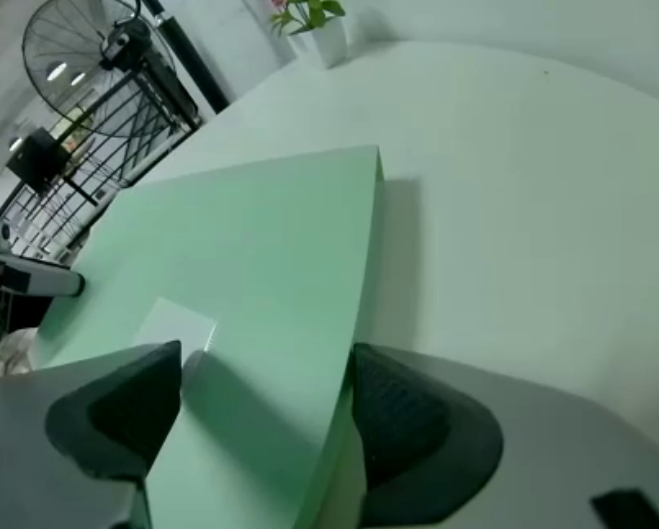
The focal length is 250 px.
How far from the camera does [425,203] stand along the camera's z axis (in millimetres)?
167

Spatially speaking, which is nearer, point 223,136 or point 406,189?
point 406,189

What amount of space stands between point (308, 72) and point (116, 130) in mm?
3563

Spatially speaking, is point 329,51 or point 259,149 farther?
point 329,51

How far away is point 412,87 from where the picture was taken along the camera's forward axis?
0.765 feet

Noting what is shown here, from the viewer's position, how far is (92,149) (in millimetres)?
1812

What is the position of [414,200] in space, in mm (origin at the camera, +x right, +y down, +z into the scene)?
(61, -43, 171)

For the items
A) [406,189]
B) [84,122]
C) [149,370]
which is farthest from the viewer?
[84,122]

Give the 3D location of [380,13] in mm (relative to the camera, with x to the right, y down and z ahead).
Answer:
(107, -389, 283)

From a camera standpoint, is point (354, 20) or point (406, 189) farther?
point (354, 20)

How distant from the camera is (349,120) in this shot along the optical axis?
23.8 centimetres

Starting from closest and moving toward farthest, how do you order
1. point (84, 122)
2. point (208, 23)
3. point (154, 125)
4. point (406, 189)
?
point (406, 189)
point (208, 23)
point (84, 122)
point (154, 125)

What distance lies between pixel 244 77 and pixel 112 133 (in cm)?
303.1

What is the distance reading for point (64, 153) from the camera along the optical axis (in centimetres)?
137.6

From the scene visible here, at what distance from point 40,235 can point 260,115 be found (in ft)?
11.211

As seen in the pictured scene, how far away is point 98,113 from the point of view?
184.7 cm

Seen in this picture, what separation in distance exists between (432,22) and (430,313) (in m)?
0.391

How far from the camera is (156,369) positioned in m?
0.066

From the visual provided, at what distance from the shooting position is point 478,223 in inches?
5.86

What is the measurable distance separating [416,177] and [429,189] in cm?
1.5

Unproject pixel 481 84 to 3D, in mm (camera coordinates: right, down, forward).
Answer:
(166, -172, 203)

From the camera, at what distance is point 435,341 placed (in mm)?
129

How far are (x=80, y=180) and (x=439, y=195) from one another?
3570mm
